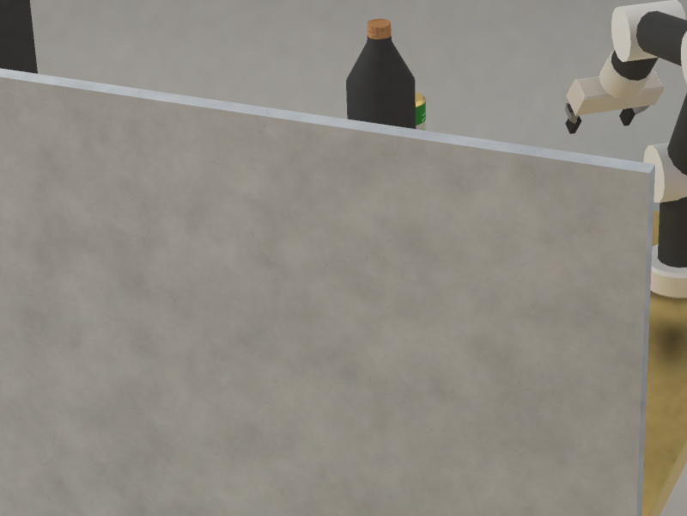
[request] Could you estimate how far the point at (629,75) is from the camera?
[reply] roughly 281cm
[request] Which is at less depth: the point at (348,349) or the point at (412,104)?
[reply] the point at (348,349)
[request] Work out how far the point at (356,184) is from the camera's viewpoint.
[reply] roughly 212cm
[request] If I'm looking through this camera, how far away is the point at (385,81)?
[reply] roughly 269cm
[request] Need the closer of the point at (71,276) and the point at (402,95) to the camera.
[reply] the point at (71,276)
